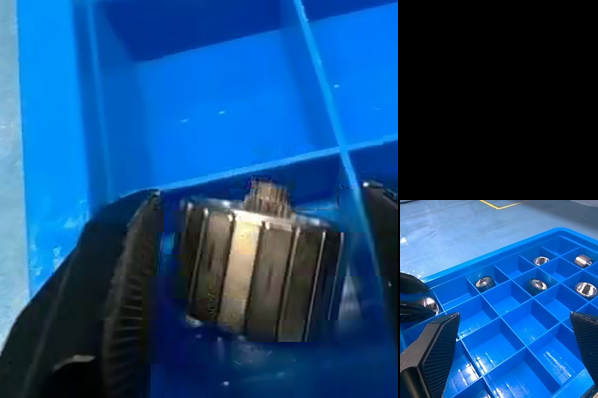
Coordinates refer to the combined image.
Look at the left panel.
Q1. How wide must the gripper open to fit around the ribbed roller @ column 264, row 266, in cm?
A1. 3 centimetres.

